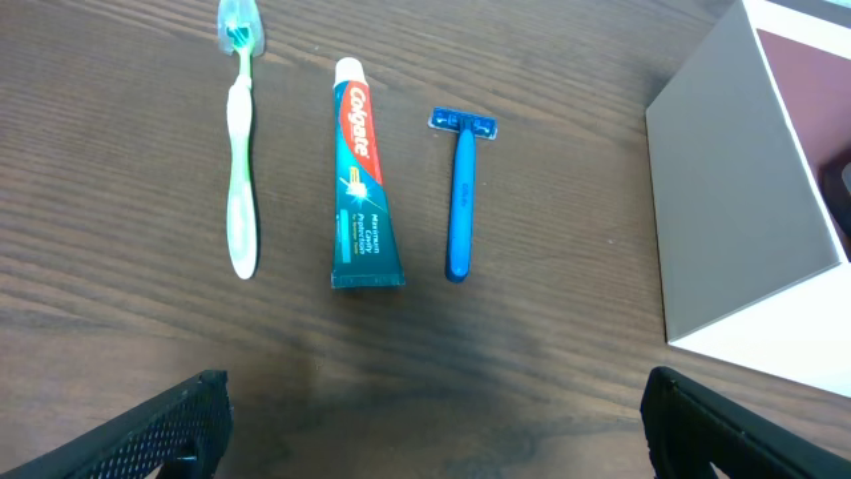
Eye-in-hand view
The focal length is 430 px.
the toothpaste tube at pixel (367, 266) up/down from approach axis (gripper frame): Down by 2.8 centimetres.
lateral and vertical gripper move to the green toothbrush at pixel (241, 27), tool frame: Left by 11.3 centimetres, then up by 7.4 centimetres.
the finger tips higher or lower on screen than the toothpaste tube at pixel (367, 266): Lower.
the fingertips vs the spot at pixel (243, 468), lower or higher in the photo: Higher.
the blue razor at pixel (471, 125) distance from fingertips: 20.3 centimetres.
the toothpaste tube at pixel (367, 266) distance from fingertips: 11.4 centimetres.
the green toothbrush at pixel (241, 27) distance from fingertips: 25.6 centimetres.
